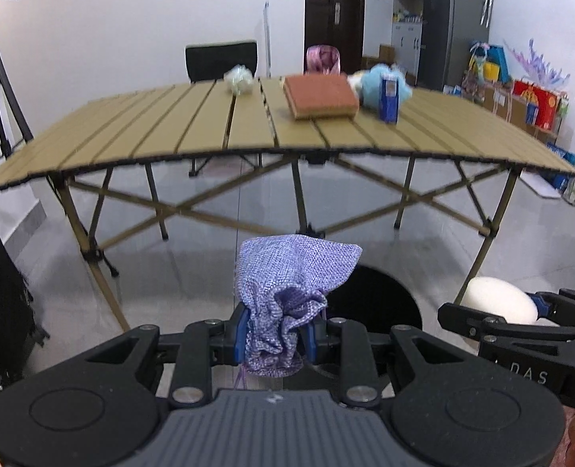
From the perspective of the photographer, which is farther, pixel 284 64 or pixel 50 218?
pixel 284 64

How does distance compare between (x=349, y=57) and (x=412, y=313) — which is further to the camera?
(x=349, y=57)

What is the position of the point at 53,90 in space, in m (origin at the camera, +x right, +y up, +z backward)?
(-1.729, 1.078, -1.502)

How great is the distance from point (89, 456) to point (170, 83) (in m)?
2.112

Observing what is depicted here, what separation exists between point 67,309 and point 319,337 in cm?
92.1

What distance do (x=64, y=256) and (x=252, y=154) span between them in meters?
0.979

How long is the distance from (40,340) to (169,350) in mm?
853

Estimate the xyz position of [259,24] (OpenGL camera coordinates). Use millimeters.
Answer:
(-164, 1337, -1555)

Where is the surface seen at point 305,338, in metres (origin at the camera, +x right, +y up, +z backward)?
(0.007, -0.042, -0.115)

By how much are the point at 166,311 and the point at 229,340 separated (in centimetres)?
72.5

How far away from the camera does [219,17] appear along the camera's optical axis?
58.39 inches

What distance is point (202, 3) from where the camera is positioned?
4.602 ft

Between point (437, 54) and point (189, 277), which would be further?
point (437, 54)

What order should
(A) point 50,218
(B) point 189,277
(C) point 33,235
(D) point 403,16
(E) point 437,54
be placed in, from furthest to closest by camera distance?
(D) point 403,16 → (E) point 437,54 → (A) point 50,218 → (C) point 33,235 → (B) point 189,277

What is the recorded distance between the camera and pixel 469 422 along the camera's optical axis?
4.3cm

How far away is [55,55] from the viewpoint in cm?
134.0

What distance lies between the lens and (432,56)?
2375 millimetres

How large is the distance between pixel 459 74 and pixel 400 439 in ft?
10.441

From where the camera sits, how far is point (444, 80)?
2299mm

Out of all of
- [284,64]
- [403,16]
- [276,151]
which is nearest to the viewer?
[276,151]

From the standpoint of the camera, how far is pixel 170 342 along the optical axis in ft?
0.302

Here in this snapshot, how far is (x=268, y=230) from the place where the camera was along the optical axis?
1.536ft

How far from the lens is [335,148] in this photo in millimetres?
331
